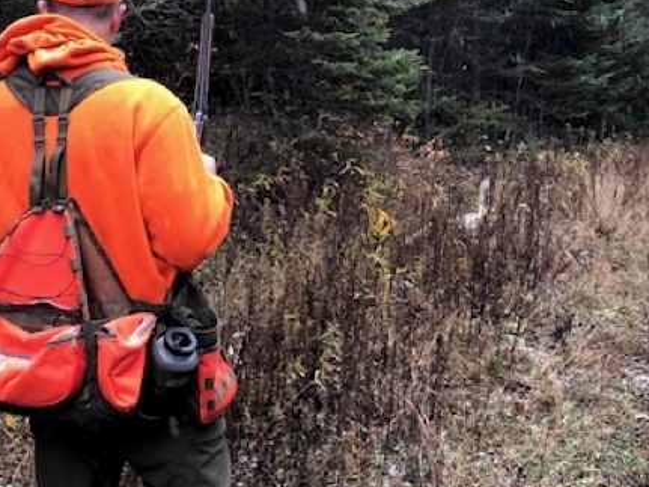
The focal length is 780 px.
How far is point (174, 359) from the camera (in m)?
2.066
